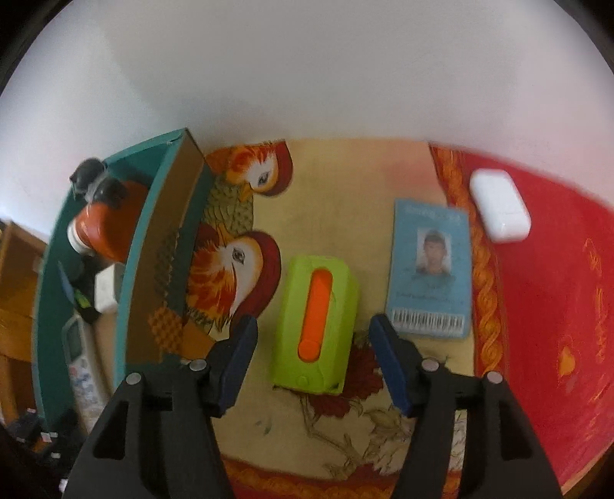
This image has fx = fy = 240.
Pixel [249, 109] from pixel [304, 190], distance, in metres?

approx 0.088 m

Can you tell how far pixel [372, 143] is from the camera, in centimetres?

It's 17.1 cm away.

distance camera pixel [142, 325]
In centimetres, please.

That's 10.3 cm.

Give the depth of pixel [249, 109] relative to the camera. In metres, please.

It's 0.165 m away.

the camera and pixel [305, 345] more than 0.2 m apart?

No

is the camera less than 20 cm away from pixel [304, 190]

Yes

